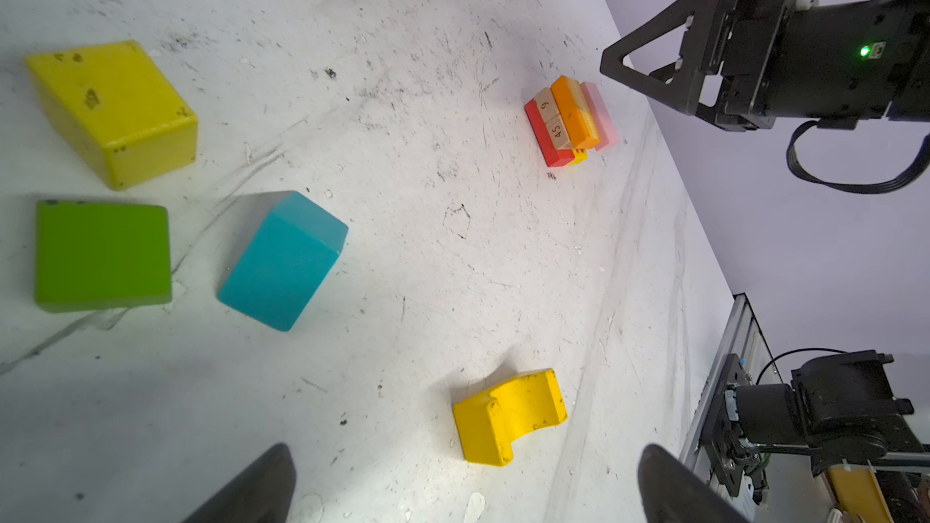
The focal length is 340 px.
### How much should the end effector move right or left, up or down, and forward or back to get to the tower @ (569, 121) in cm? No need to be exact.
right by 9, up by 6, forward by 26

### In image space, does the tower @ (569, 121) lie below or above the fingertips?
above

